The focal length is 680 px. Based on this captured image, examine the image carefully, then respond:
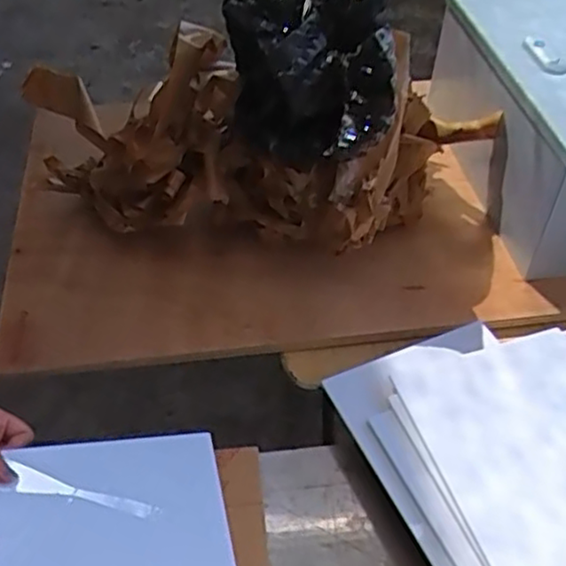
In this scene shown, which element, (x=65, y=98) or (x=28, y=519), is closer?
(x=28, y=519)

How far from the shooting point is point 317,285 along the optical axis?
878 millimetres

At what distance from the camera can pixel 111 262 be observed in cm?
90.9

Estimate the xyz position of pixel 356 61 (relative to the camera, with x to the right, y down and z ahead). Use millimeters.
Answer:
(77, -234, 710)

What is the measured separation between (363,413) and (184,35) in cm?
50.9

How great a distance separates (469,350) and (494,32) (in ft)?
1.59

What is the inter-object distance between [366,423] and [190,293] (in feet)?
1.01

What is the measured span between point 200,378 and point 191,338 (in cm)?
91.8

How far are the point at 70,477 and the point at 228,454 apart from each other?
155 millimetres

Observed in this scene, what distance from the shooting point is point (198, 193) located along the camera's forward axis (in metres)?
0.84

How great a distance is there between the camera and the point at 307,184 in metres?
0.81

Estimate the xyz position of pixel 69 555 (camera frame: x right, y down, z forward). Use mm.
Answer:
(-182, 232, 580)

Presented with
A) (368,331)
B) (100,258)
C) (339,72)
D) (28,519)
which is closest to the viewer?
(28,519)

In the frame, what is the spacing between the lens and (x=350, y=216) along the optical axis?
29.52 inches

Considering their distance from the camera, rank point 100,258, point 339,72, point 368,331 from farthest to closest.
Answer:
point 100,258 → point 368,331 → point 339,72

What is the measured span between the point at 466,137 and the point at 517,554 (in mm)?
521

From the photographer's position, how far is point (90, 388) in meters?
1.78

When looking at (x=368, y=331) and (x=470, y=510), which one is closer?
(x=470, y=510)

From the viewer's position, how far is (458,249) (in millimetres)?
885

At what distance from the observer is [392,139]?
80.6 centimetres

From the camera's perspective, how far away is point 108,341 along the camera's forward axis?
2.608 ft

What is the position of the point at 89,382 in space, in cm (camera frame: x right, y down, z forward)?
(-51.4, 26.4, 178.6)

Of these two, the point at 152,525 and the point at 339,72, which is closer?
the point at 152,525
